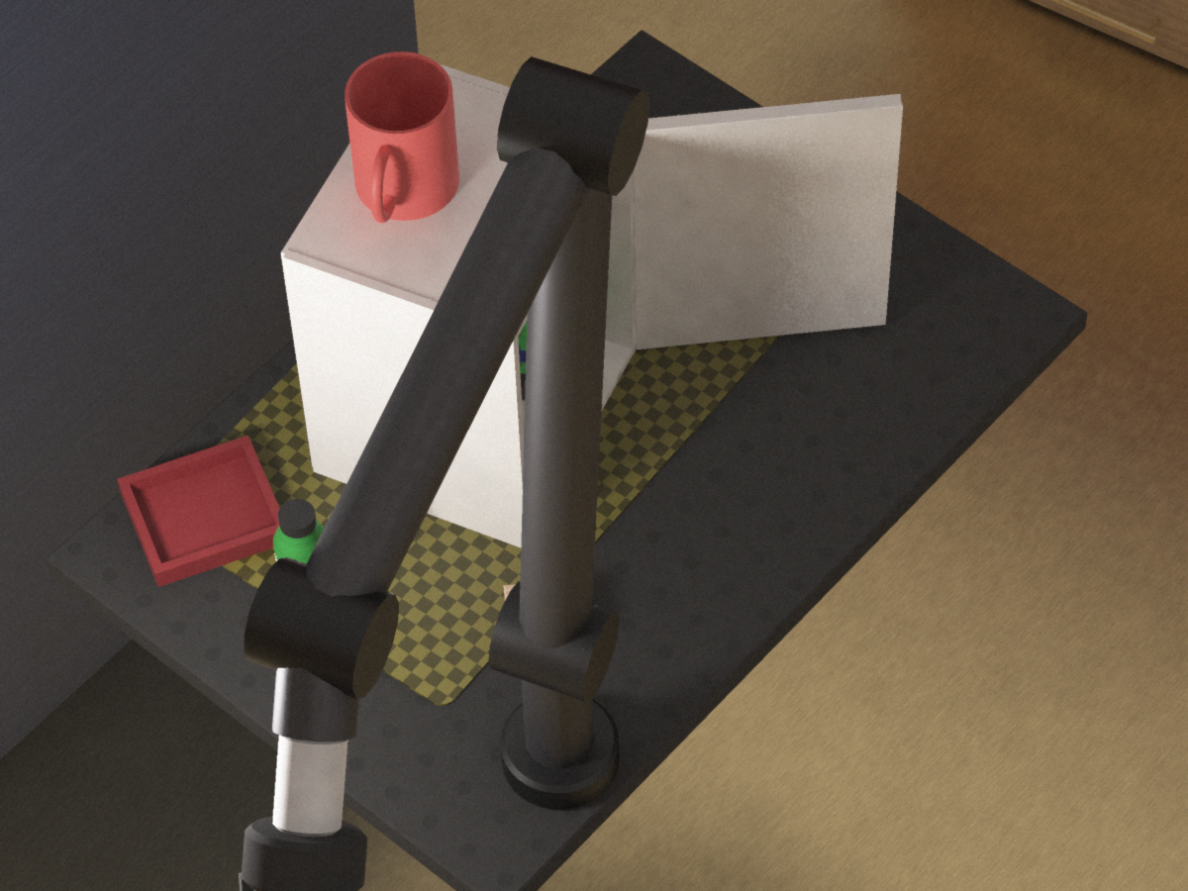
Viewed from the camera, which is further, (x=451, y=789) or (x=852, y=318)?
(x=852, y=318)

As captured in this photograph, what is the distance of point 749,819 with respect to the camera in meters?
3.75

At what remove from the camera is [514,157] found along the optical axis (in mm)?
2327

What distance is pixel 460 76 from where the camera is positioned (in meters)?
2.91

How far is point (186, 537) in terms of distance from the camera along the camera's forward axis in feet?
9.87

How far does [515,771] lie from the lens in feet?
9.32

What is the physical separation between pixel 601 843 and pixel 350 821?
0.868 ft

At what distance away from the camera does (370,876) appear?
3.72 metres

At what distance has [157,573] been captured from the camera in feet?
9.74

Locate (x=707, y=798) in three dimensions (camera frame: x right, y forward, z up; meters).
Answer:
(0.119, 3.765, -0.371)

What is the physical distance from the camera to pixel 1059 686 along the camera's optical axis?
383.6 centimetres

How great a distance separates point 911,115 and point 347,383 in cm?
154.1

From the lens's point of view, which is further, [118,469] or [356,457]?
[118,469]

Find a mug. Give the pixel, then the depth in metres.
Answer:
[402,136], 2.742 metres

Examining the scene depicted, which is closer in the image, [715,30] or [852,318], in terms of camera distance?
[852,318]

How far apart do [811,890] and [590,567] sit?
113.4 centimetres

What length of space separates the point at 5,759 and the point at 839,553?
1.19 metres

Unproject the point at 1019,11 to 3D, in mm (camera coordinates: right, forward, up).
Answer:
(522, 4390, 533)
